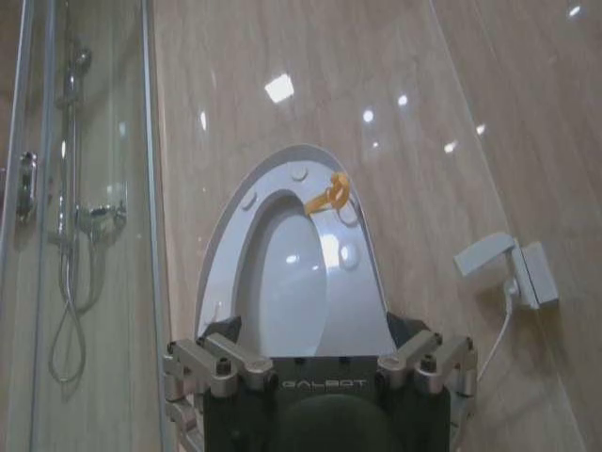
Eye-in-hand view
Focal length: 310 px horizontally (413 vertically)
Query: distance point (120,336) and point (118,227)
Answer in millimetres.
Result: 315 millimeters
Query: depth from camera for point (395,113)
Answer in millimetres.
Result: 879 millimeters
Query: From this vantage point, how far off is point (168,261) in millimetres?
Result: 1085 millimeters
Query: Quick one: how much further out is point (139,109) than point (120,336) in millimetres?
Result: 273 millimeters
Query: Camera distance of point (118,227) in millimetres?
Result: 1107 millimeters
